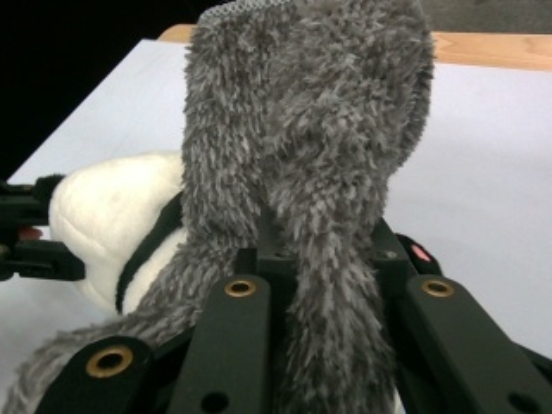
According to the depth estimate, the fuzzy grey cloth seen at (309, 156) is 87 millimetres from the camera.
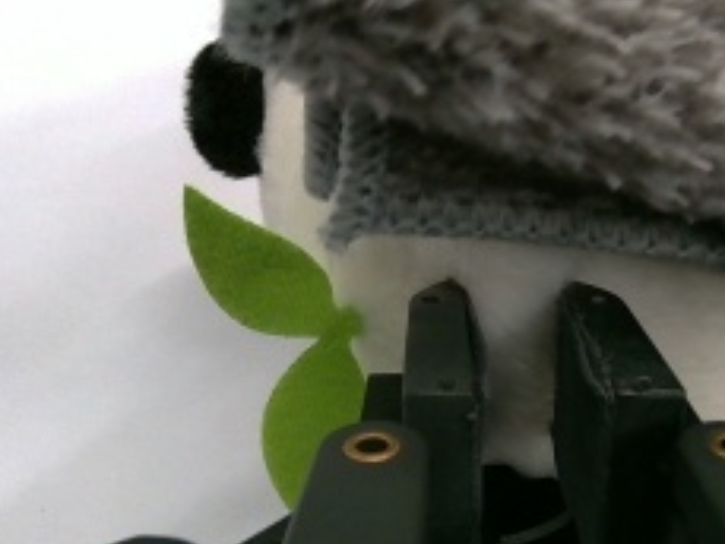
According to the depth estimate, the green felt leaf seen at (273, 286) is 121 millimetres from the camera.
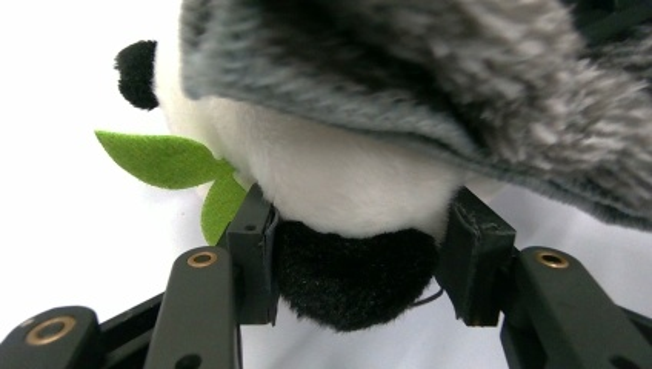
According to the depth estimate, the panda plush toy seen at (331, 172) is 77 millimetres from the camera.
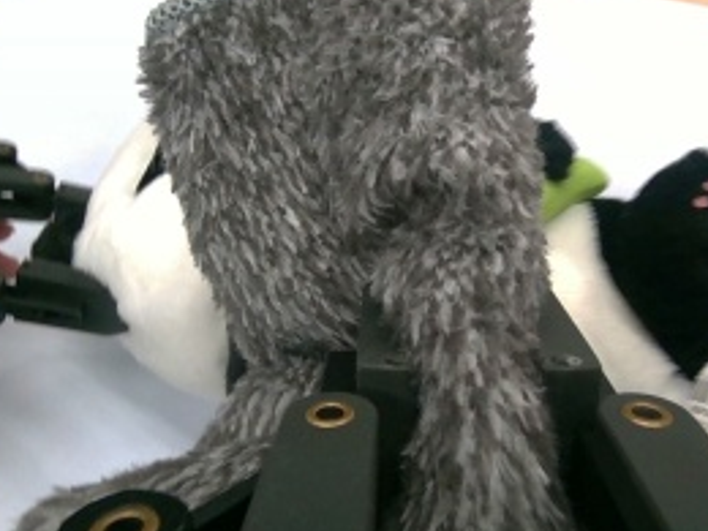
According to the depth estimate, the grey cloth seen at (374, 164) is 91 millimetres from the camera.
